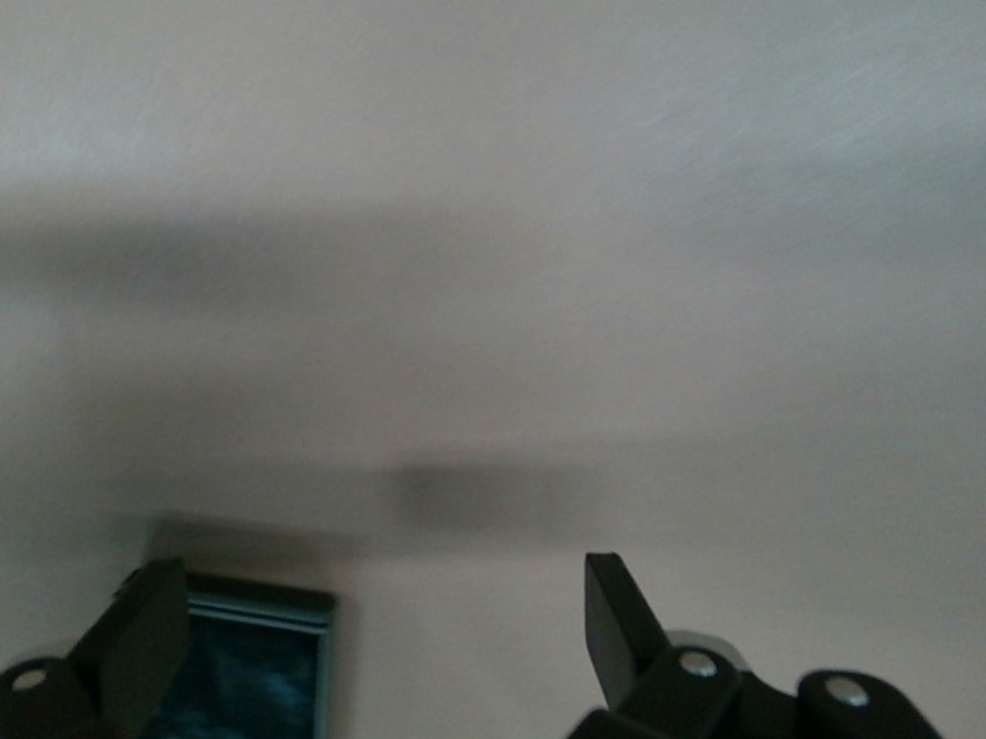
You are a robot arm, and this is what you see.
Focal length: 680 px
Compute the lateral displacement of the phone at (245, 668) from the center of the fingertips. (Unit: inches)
1.8 inches left
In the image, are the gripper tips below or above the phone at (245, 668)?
Above
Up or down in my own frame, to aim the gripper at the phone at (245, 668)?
Down
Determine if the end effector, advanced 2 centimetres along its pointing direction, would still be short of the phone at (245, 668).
Yes
